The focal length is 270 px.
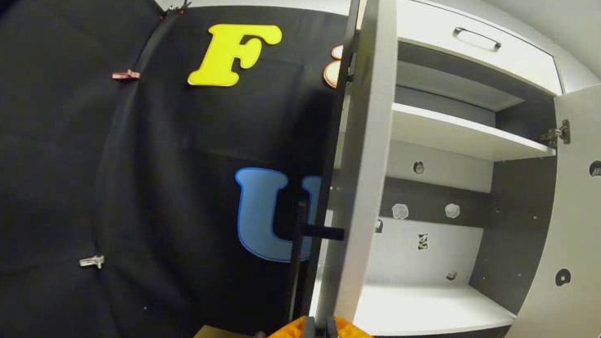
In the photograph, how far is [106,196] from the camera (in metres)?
0.572

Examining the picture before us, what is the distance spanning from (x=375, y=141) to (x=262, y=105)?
0.505m

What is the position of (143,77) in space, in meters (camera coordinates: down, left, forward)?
(-0.306, 0.442, 0.605)

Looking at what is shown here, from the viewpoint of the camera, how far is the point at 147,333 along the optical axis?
0.532 metres

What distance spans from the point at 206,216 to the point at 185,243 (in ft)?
0.320

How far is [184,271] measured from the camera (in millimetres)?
559

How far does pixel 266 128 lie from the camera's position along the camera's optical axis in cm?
59.6

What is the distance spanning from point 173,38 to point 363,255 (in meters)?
0.811

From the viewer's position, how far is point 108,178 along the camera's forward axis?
577 millimetres

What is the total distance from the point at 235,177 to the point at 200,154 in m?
0.108

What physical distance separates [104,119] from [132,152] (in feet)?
0.535

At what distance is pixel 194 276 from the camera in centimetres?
55.9

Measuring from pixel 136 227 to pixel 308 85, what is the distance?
593 mm

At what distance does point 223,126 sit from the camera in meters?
0.595

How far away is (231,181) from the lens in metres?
0.584

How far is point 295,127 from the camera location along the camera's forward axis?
59.8 centimetres

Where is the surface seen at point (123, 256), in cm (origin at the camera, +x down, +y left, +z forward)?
(25.1, 49.0, 55.7)

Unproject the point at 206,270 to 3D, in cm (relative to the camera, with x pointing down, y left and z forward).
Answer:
(27.2, 23.2, 56.1)
